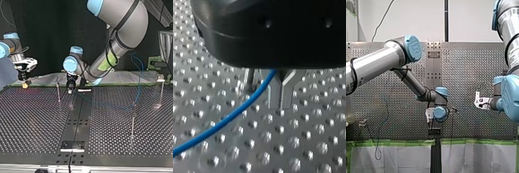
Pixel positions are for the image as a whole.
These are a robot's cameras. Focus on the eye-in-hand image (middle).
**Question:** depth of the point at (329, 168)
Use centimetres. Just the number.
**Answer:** 18

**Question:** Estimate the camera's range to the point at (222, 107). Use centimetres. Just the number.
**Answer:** 21

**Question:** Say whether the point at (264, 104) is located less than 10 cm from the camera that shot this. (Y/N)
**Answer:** N

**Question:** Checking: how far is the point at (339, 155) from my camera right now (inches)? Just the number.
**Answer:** 7

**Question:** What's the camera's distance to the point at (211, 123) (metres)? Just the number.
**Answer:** 0.19

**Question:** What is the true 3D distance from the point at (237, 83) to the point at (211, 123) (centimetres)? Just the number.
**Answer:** 6

